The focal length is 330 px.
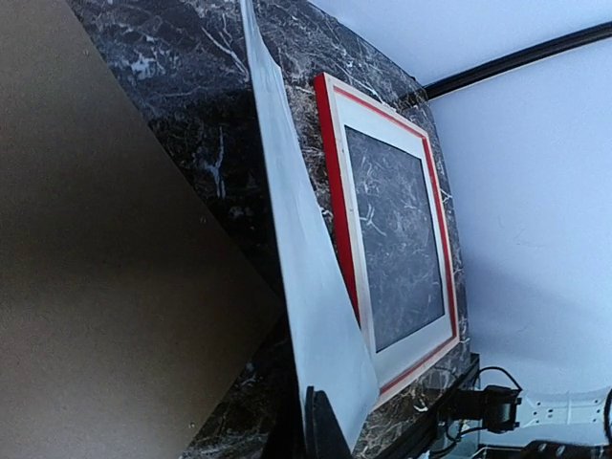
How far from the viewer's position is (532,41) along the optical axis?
572mm

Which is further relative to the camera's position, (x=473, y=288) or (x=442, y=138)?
(x=442, y=138)

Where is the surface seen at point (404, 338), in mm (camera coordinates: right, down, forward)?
(158, 160, 455)

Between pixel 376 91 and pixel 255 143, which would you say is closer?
pixel 255 143

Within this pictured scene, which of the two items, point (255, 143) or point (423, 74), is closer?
point (255, 143)

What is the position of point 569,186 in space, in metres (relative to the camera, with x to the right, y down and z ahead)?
(0.630, -0.102, 0.575)

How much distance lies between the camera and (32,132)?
171 mm

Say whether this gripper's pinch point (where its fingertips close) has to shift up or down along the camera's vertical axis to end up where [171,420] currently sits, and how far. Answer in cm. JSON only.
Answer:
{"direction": "down", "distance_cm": 9.1}

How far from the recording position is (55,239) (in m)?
0.18

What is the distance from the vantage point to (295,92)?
382mm

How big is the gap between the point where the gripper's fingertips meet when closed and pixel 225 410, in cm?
19.2

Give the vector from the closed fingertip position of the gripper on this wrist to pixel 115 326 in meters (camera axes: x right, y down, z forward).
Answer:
(-0.130, 0.013, 0.106)

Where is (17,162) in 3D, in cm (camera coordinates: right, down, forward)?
(-18.9, -4.6, 16.2)

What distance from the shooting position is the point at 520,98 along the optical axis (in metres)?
0.65

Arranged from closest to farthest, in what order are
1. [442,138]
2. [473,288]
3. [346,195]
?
[346,195], [473,288], [442,138]

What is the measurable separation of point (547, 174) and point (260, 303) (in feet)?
2.40

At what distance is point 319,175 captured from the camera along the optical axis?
15.06 inches

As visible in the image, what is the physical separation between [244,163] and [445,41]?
0.61 meters

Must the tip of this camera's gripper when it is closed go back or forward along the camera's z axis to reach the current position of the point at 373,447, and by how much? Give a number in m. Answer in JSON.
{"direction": "back", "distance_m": 0.023}

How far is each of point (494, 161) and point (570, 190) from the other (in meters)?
0.21

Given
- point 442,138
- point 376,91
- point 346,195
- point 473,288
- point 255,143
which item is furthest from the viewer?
point 442,138

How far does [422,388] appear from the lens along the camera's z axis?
480 mm

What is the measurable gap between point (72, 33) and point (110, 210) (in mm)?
159

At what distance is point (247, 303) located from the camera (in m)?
0.28

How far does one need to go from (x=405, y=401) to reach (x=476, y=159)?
0.61m

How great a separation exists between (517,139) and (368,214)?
1.778 feet

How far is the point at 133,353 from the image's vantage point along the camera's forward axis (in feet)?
0.67
